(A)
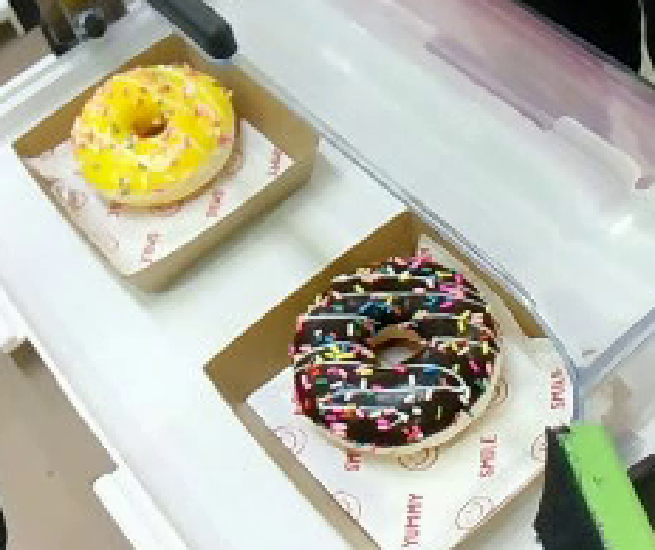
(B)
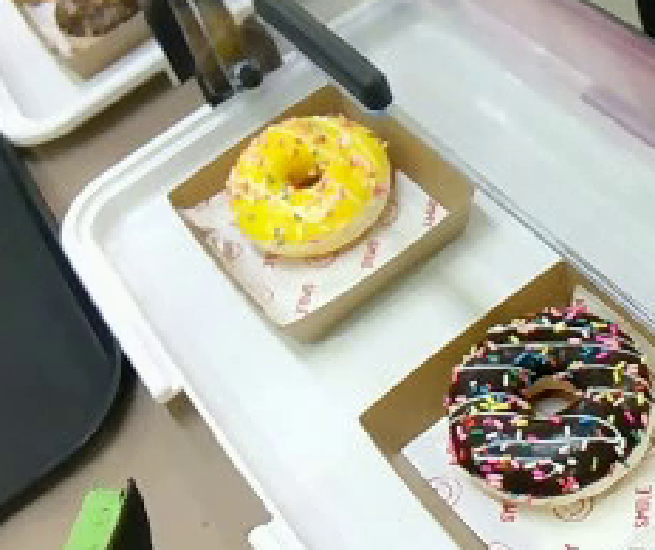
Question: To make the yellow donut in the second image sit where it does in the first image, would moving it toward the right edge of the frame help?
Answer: no

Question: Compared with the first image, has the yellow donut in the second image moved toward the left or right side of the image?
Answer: right

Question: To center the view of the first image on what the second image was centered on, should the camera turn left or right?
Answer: left

